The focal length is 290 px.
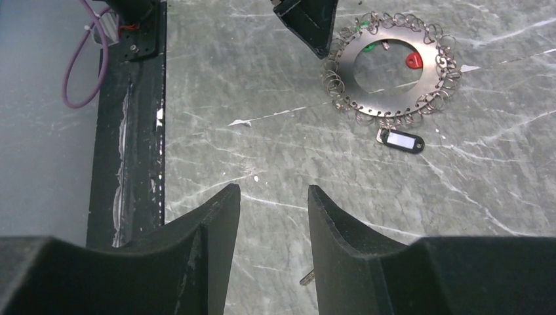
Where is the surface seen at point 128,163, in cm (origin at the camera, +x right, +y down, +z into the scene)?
(-22.8, 1.0, 41.9)

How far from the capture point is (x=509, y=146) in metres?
0.313

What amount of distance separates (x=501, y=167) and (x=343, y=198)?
17.4 cm

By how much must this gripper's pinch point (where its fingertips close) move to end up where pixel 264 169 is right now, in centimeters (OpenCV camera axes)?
(-1.8, -0.1, 22.1)

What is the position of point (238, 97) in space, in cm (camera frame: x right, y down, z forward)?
(-6.4, -8.5, 41.4)

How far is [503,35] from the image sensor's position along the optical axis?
0.352 meters

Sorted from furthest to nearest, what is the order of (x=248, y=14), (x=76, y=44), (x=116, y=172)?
(x=76, y=44), (x=248, y=14), (x=116, y=172)

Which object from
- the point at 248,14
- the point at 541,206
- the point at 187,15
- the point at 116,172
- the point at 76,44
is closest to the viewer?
the point at 541,206

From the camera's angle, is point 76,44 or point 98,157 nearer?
point 98,157

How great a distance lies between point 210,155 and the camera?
39.5 centimetres

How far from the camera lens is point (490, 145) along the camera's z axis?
31.7 cm

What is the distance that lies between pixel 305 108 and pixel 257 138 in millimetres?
77

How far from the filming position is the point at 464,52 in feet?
1.170

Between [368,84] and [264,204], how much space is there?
206 millimetres

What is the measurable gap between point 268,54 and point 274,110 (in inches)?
3.71

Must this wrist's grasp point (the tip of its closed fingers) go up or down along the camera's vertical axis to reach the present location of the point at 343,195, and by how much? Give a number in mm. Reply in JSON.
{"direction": "down", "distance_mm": 28}

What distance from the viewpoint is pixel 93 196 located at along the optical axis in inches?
16.31

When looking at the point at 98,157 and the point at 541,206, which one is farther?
the point at 98,157

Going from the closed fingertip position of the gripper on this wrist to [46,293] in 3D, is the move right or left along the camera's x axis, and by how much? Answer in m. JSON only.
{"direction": "left", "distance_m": 0.022}

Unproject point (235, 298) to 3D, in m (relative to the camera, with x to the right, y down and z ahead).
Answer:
(-0.056, 0.166, 0.331)

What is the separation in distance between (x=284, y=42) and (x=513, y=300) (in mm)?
437

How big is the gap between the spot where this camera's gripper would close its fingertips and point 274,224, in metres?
0.207

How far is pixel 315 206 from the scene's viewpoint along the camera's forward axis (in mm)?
114

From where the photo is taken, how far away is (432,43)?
36.8cm

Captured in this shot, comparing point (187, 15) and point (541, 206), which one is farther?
point (187, 15)

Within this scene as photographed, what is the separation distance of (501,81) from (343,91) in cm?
18.5

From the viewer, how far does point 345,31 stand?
405mm
